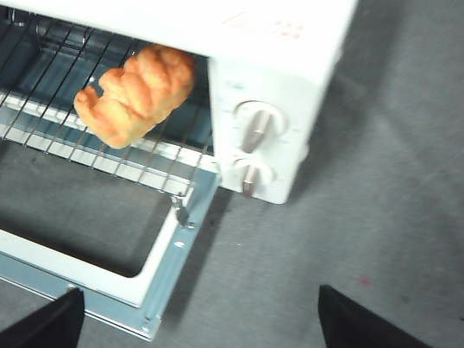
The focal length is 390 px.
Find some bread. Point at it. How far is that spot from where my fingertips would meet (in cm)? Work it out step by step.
Where the fingertips would meet: pixel (204, 299), depth ~ 12.3 cm
Bread: pixel (153, 84), depth ~ 32.4 cm
Forward = object depth - fingertip depth = 32.4 - 12.3 = 20.1 cm
Right of the fingertips ~ -4.1 cm
Down from the fingertips ~ -13.1 cm
Straight-line distance = sqrt(forward**2 + right**2 + down**2) = sqrt(20.1**2 + (-4.1)**2 + (-13.1)**2) = 24.3 cm
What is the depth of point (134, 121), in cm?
32.4
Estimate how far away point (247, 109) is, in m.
0.256
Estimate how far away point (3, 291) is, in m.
0.390
